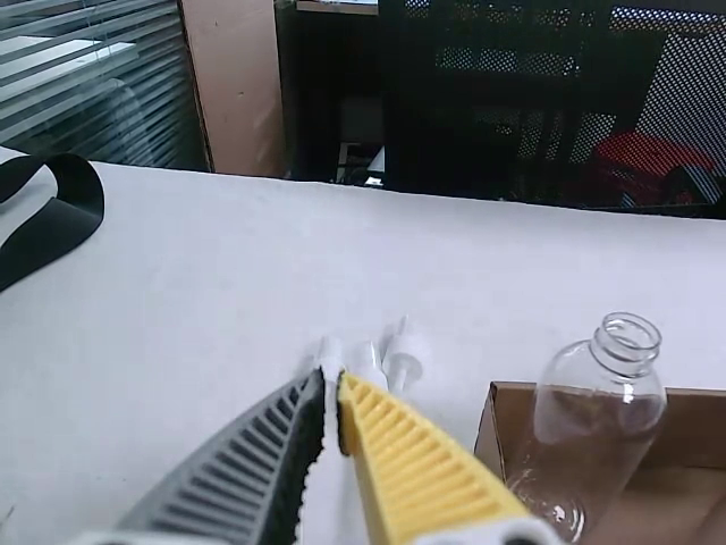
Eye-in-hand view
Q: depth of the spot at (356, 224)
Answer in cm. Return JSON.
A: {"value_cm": 45.5}
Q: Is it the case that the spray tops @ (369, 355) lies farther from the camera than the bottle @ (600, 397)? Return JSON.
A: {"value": true}
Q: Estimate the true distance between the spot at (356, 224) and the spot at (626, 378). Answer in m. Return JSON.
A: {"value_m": 0.304}
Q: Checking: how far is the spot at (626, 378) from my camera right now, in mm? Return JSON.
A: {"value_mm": 179}
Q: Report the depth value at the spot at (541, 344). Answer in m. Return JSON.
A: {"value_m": 0.333}
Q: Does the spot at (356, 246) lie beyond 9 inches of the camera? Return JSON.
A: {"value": true}
